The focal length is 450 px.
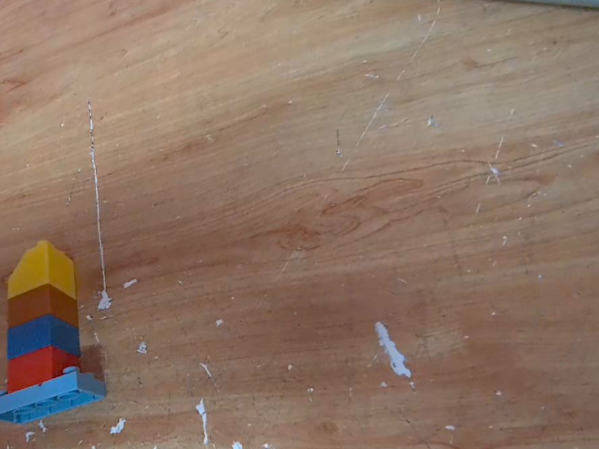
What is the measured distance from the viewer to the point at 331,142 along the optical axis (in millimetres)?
305

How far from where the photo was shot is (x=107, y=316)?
0.274 meters

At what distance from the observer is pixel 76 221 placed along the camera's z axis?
31.3 centimetres

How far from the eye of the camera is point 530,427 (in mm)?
222

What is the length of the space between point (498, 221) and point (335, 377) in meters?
0.111

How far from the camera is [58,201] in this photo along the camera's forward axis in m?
0.325

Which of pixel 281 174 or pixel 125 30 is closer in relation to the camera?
pixel 281 174

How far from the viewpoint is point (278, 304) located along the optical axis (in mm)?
262

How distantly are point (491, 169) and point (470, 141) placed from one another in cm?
2.0

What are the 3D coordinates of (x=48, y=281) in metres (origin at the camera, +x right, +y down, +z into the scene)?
(-0.158, 0.033, 0.257)

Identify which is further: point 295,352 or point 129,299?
point 129,299

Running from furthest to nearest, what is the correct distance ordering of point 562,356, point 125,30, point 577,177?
point 125,30 → point 577,177 → point 562,356

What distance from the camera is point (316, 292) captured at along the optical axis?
26.2 centimetres

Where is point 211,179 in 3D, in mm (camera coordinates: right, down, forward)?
(-62, -29, 308)

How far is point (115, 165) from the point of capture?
0.330m

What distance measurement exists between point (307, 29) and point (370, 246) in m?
0.168

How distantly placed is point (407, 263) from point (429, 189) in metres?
0.043

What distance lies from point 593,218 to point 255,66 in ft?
0.713

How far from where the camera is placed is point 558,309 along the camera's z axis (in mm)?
243

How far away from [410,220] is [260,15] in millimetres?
198

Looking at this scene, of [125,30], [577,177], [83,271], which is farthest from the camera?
[125,30]

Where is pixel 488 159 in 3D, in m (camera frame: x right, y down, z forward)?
(0.096, -0.031, 0.283)

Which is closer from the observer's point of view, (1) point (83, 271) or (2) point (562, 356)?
(2) point (562, 356)
